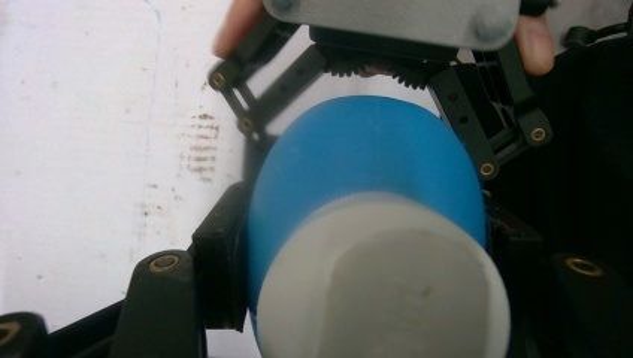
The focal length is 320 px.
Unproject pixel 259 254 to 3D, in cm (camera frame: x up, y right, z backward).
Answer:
(-1.7, -1.3, -7.4)

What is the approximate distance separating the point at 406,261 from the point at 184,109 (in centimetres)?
34.0

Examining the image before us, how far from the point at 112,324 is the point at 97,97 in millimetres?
366

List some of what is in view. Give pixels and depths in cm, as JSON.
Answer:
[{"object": "white cap", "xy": [381, 284], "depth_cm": 5.2}, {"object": "bottle", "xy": [365, 157], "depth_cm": 6.6}]

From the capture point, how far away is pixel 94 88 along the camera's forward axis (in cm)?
35.0

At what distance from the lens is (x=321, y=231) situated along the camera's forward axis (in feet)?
0.18

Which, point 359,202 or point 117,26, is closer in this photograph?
point 359,202

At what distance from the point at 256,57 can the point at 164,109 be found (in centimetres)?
23.8

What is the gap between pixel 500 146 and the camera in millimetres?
138

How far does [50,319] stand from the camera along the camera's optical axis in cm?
36.8

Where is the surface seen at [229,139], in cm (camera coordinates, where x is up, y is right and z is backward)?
(4.2, -9.1, -34.0)

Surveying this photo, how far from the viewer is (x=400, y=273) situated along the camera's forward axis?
5.2 centimetres

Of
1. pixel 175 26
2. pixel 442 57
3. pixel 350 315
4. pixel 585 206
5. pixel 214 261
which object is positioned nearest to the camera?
pixel 350 315

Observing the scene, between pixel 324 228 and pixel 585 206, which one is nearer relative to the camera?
pixel 324 228

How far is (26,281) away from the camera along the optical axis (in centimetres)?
36.8

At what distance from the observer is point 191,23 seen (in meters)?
0.34

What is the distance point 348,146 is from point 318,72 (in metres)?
0.08

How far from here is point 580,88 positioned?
321 millimetres
